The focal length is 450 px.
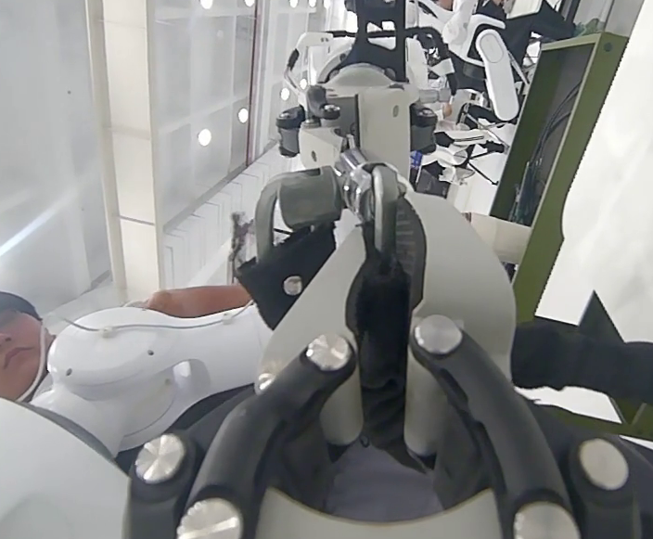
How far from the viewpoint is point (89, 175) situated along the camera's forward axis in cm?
432.6

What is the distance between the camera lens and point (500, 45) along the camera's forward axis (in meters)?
2.35

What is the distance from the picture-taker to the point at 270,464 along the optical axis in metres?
0.07

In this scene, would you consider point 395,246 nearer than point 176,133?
Yes

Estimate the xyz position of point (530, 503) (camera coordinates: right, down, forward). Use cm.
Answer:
(2.9, 3.4, 6.2)

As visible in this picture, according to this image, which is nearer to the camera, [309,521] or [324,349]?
[309,521]

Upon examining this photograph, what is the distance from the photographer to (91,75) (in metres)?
3.89

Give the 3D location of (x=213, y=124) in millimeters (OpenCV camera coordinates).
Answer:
(-1368, -1776, 5511)

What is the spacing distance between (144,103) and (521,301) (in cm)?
405.9

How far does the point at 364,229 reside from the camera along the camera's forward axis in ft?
0.40

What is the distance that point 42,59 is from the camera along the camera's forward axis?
354.9cm

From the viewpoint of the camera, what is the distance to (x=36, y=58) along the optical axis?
3501mm

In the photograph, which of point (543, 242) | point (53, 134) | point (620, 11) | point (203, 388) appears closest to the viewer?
point (203, 388)

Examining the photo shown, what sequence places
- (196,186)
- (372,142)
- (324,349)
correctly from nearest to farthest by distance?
(324,349)
(372,142)
(196,186)

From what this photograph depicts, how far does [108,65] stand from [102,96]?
0.27 metres

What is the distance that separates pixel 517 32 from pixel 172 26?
3.48 metres

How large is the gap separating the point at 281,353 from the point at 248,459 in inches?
1.02

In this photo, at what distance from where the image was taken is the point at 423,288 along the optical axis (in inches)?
3.82

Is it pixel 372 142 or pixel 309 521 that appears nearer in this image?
pixel 309 521

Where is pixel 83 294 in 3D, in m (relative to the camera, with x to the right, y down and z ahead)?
(-2.439, 0.245, 4.774)

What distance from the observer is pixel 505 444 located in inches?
2.71

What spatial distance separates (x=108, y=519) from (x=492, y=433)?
0.34 m

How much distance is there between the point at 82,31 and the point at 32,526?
4472 mm
